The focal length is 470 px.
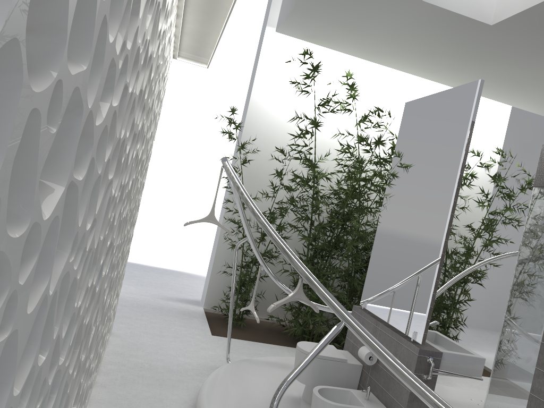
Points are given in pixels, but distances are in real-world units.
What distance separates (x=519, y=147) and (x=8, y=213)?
11908 millimetres

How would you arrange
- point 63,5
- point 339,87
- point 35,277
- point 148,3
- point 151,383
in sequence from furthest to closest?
point 339,87
point 151,383
point 148,3
point 35,277
point 63,5

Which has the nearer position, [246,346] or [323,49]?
[246,346]

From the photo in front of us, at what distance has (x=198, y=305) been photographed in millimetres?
7245

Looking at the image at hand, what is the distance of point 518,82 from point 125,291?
619 cm

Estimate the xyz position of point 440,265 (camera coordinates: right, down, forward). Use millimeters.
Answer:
(1228, 450, 3429)

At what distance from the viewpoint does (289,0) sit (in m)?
5.70

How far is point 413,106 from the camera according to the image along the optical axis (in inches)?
170

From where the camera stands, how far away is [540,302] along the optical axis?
4526 millimetres

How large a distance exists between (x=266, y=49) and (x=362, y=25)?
2.09 meters

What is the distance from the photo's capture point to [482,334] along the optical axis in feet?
33.3

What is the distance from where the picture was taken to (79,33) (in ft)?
2.71

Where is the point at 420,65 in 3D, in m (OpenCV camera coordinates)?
(1.98, -1.84, 6.27)

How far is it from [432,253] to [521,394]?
210cm

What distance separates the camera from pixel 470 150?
7466 millimetres

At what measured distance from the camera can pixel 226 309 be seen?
6.61m

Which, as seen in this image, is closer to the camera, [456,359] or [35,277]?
[35,277]

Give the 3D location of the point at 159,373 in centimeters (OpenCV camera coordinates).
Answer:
(-105, 159, 440)

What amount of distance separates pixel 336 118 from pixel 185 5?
13.5ft

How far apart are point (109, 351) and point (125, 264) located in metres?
0.87

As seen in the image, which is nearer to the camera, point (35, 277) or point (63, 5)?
point (63, 5)

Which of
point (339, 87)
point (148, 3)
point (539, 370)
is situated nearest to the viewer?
point (148, 3)

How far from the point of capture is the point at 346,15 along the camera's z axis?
5231 millimetres
